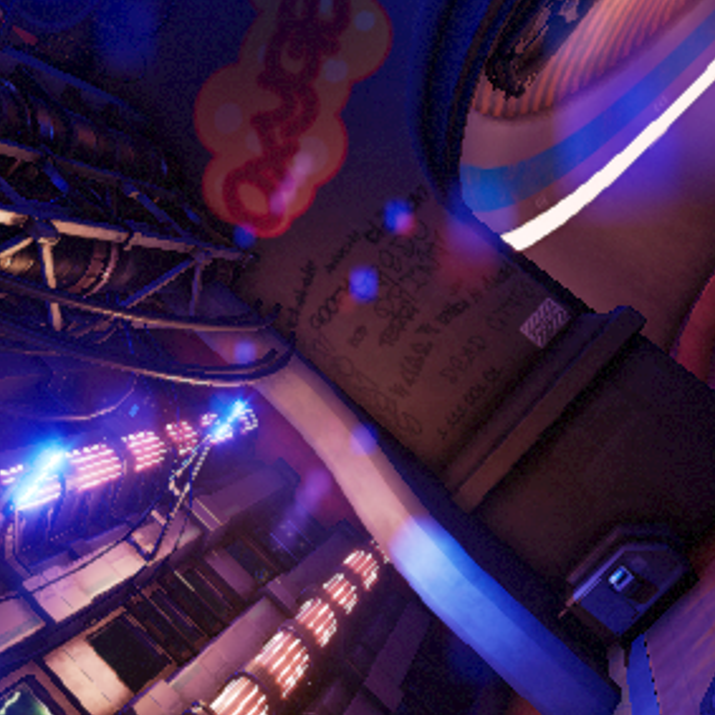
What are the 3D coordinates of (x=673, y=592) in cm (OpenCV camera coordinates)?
(548, 411, 1494)

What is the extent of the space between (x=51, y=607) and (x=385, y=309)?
31.8 feet

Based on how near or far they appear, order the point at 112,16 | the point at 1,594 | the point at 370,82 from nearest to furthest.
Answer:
1. the point at 1,594
2. the point at 370,82
3. the point at 112,16

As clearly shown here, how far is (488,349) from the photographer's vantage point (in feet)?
57.7

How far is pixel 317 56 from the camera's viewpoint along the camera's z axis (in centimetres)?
1821

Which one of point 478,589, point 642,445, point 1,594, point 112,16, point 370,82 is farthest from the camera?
point 112,16

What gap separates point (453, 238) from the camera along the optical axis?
17.7 meters

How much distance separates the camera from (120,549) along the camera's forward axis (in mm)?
13419

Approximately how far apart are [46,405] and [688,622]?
12.4 meters

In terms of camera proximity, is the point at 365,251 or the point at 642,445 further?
the point at 365,251

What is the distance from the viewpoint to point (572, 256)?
109 feet

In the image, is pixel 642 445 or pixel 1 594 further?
pixel 642 445

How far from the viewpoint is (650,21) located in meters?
43.4

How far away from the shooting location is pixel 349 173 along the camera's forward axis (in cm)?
1815

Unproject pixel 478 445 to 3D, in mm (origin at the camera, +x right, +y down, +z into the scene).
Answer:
(2494, 1845, 17542)

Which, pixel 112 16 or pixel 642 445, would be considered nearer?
pixel 642 445

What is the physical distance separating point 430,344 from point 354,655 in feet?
21.7

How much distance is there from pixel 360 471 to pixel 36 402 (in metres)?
6.77

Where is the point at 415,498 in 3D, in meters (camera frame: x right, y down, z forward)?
(0.98, 2.54, 14.91)

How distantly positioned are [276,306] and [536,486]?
6819 millimetres

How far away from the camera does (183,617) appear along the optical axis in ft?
46.6

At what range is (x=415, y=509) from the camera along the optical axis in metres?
14.8

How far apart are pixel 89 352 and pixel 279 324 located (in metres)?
8.56
